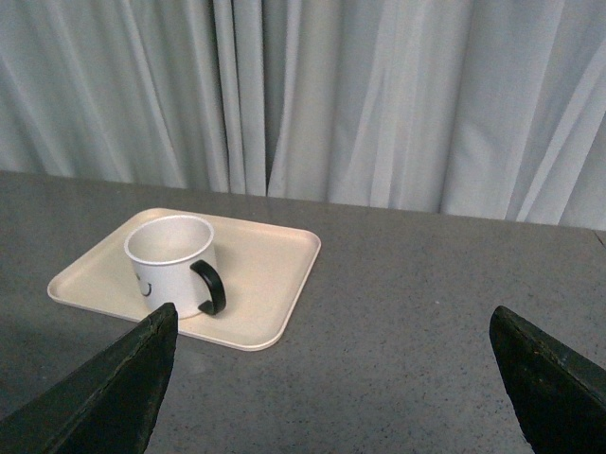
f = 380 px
Measured sideways from the fingers, the position of the mug is 0.172 m to the left.
The mug lies ahead of the gripper tips, along the gripper axis, by 0.309 m.
To grasp the handle, the jaws have to slide left.
